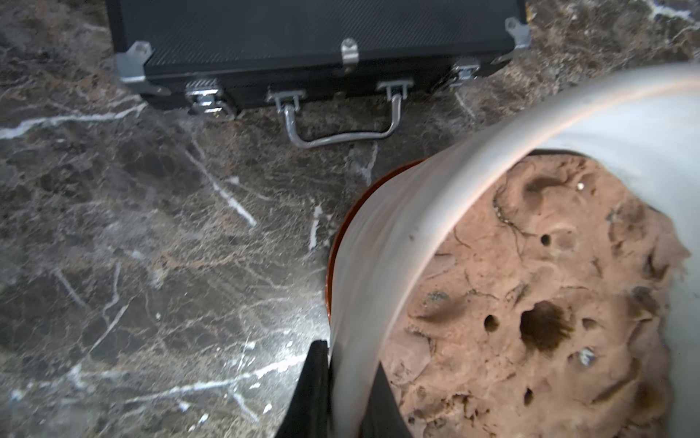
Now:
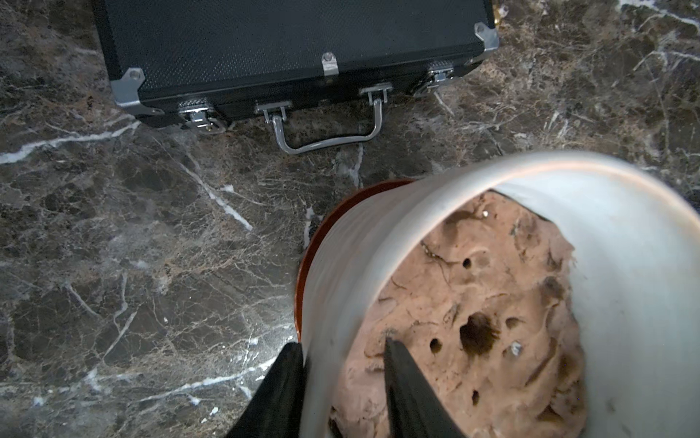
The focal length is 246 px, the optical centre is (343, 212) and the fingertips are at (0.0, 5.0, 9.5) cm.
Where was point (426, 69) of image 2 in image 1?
[450, 65]
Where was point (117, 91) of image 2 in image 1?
[121, 65]
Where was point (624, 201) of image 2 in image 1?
out of view
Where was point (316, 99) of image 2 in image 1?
[331, 91]
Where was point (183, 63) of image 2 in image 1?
[193, 41]
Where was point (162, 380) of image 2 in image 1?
[150, 381]
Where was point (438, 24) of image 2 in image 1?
[467, 17]
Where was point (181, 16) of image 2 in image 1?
out of view
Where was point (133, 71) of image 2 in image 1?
[140, 45]
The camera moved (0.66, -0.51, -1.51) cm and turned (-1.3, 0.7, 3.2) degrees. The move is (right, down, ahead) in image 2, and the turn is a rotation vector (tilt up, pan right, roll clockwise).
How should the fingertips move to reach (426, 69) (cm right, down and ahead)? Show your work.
Match in image 1: (450, 65)
Lens distortion: small
Without the rotation = (450, 65) rotated by (1.3, -0.7, -3.2) degrees = (439, 52)
Disparity in y = 52 − 69 = -17 px
Pixels from centre = 52 − 212 = -160 px
Depth = (focal length × move down − pixels from centre × move ahead) ÷ disparity = (246 × (-0.51) − (-160) × (-1.51)) ÷ (-17) = (-125.46 − 241.6) ÷ (-17) = -367.06 ÷ (-17) = 21.6 cm
Right of the camera ≈ 7.2 cm
Down from the camera ≈ -11.7 cm
Offset = (right, down, depth) − fingertips = (7.2, -11.7, 21.6) − (0.0, 5.0, 9.5) = (7.2, -16.7, 12.1) cm
Between the fingers? no
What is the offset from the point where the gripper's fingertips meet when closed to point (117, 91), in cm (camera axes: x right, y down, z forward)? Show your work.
Match in image 1: (121, 65)
Lens distortion: small
Without the rotation = (121, 65) rotated by (1.3, -0.7, -3.2) degrees = (104, 69)
Disparity in y = 69 − 91 = -22 px
Pixels from centre = 69 − 212 = -143 px
Depth = (focal length × move down − pixels from centre × move ahead) ÷ disparity = (246 × (-0.51) − (-143) × (-1.51)) ÷ (-22) = (-125.46 − 215.93) ÷ (-22) = -341.39 ÷ (-22) = 15.5 cm
Right of the camera ≈ -14.3 cm
Down from the camera ≈ -7.2 cm
Offset = (right, down, depth) − fingertips = (-14.3, -7.2, 15.5) − (0.0, 5.0, 9.5) = (-14.3, -12.2, 6.0) cm
Between the fingers? no
